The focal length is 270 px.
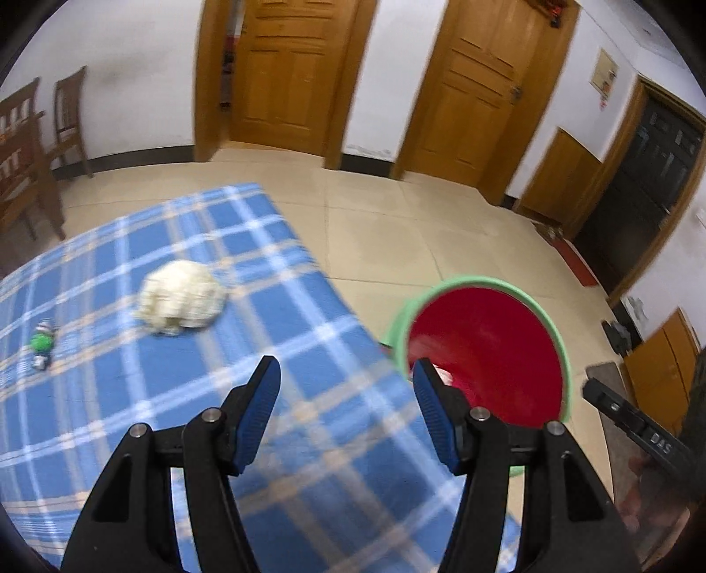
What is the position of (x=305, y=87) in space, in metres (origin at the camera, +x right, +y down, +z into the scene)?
(-0.292, -1.337, 1.395)

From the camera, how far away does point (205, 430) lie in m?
0.063

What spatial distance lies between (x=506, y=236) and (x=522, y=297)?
1.604 meters

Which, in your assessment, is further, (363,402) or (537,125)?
(537,125)

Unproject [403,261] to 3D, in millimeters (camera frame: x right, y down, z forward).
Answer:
(235, -133, 1176)

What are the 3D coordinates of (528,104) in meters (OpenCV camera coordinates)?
(1.319, -1.382, 1.317)

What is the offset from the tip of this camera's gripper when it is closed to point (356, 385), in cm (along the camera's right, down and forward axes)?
(0.5, 3.1, 5.3)

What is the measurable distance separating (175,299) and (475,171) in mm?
2340

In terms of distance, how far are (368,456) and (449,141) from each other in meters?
2.128

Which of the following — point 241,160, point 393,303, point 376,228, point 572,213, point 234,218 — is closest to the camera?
point 234,218

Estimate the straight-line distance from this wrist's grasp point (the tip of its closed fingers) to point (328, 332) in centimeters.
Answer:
7.9

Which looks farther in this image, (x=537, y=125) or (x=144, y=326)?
(x=537, y=125)

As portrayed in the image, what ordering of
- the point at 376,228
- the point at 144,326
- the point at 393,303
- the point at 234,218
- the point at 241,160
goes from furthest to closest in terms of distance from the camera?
the point at 241,160, the point at 376,228, the point at 393,303, the point at 234,218, the point at 144,326

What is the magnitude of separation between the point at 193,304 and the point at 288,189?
1.353m

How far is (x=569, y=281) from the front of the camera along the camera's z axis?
1.507 meters

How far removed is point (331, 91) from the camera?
1.391m

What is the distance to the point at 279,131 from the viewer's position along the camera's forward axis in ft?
5.397

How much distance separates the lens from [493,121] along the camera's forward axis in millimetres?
1573

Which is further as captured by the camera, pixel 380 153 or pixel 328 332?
pixel 380 153

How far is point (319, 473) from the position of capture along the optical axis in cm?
13.8

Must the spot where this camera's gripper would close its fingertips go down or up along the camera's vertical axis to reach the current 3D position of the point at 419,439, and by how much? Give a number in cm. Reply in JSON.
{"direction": "down", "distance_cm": 6.7}

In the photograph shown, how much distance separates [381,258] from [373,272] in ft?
0.334

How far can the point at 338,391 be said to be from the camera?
177mm

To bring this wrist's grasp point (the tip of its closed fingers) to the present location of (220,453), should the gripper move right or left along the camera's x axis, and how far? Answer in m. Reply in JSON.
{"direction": "left", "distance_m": 0.036}

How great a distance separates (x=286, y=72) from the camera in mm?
1326

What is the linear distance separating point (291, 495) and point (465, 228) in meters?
1.661

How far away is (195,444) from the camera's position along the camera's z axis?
57 mm
